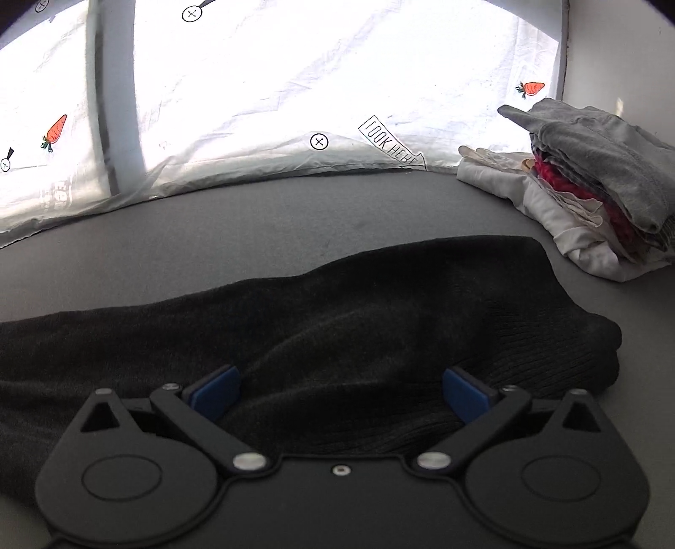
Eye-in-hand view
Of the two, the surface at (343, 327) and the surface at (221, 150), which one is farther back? surface at (221, 150)
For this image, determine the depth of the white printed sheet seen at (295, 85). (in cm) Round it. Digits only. 38
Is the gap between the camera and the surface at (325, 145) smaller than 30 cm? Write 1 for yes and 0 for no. 0
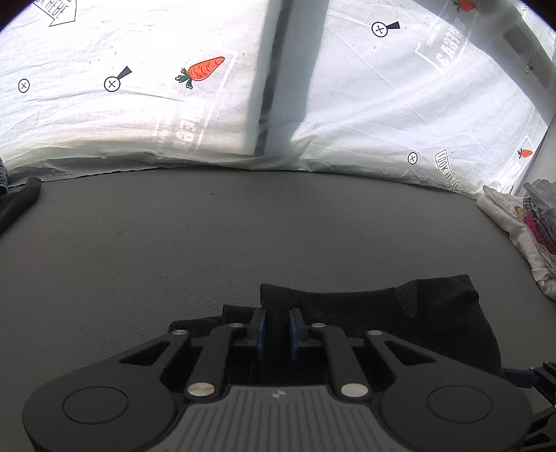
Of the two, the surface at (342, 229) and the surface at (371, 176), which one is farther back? surface at (371, 176)
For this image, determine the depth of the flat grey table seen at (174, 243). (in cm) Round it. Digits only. 24
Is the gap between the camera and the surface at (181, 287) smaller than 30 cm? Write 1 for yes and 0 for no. 1
